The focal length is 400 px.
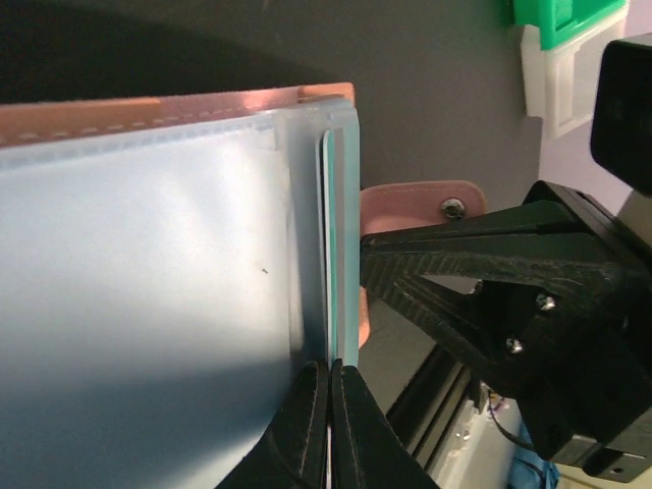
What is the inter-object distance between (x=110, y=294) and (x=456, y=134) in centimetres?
23.4

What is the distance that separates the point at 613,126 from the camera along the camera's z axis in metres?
0.137

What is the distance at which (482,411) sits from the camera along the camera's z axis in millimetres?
375

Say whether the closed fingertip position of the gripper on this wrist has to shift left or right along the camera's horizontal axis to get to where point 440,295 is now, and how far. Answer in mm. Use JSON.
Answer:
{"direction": "right", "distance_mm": 43}

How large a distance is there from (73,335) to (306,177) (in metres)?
0.060

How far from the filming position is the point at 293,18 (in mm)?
118

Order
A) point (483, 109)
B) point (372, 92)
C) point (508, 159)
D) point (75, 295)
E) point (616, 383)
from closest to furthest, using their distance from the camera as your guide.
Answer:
1. point (75, 295)
2. point (616, 383)
3. point (372, 92)
4. point (483, 109)
5. point (508, 159)

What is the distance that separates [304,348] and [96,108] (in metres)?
0.071

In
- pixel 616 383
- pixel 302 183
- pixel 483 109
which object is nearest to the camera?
pixel 302 183

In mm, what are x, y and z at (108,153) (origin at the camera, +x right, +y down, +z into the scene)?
(-35, -15, 64)

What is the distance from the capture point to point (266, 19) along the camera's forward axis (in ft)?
0.359

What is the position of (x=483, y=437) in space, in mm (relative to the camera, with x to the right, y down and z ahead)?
(166, 201, 421)

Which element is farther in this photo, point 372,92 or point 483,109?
point 483,109

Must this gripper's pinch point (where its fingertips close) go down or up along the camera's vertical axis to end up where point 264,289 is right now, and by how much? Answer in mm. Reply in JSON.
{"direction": "up", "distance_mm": 23}

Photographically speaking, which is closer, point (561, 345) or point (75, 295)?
point (75, 295)

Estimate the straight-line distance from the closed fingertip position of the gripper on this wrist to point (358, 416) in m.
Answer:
0.030

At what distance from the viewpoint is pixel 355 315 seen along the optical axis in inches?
4.77

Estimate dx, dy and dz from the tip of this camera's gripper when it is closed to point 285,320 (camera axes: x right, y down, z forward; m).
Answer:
(-0.011, -0.015, 0.002)

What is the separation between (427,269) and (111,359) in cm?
10.4

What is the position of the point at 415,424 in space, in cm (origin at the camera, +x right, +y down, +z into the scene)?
(5.6, 11.2, 25.2)

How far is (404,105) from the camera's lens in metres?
0.186

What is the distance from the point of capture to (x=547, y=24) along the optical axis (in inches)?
12.38

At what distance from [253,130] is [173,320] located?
44 millimetres

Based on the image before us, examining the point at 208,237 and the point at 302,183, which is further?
the point at 302,183

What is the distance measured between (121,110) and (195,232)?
0.028m

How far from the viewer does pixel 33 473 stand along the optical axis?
60 millimetres

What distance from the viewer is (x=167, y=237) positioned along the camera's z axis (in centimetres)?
7.2
